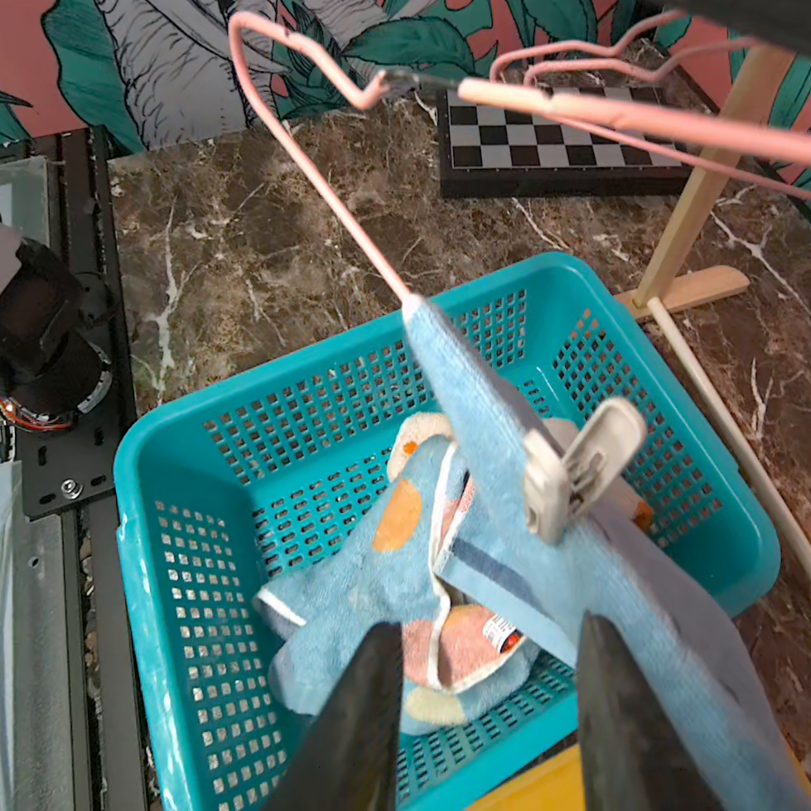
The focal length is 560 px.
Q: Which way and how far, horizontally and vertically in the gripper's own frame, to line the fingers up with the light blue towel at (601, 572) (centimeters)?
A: Right by 3.4 centimeters, down by 4.4 centimeters.
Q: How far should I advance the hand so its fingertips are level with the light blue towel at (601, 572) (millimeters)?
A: 53 millimeters.
